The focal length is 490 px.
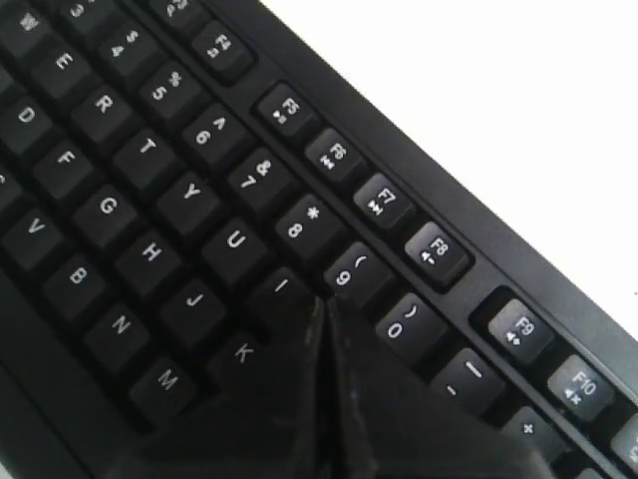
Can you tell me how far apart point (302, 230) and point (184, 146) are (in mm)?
42

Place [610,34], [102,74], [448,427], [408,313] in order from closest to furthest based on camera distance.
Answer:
1. [448,427]
2. [408,313]
3. [102,74]
4. [610,34]

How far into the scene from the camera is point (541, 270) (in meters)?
0.131

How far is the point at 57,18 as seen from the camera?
15.1 centimetres

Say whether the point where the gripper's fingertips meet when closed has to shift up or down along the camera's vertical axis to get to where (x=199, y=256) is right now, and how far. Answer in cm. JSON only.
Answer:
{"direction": "up", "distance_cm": 2.4}

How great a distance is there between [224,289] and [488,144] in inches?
3.85

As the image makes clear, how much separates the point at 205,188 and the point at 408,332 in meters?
0.067

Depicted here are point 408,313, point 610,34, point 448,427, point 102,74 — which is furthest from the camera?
point 610,34

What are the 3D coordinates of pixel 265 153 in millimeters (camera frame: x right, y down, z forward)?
(-15, -19, 138)

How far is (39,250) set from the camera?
137mm

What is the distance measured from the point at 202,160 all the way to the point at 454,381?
0.294ft

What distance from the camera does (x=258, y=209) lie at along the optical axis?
13.5 cm

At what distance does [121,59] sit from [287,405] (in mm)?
119

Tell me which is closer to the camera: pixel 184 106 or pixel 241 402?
pixel 241 402

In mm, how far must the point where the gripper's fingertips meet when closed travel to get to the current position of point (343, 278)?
21

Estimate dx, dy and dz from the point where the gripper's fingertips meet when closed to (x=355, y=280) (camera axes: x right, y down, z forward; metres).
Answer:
(0.008, -0.018, 0.009)

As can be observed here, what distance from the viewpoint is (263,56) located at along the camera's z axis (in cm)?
14.6

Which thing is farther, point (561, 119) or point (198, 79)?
point (561, 119)

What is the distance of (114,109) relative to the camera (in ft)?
0.470

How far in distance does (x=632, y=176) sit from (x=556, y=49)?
5.0 centimetres

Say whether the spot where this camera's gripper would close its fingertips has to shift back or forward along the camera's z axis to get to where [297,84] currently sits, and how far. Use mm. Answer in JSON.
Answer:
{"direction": "forward", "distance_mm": 23}

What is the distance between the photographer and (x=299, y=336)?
3.63 inches

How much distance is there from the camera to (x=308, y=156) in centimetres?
13.6

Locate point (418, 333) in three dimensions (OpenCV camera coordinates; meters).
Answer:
(0.026, 0.029, 0.127)

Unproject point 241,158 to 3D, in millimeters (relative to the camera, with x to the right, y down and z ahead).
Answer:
(-22, -17, 140)

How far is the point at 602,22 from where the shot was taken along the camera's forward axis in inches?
6.81

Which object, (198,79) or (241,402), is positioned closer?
(241,402)
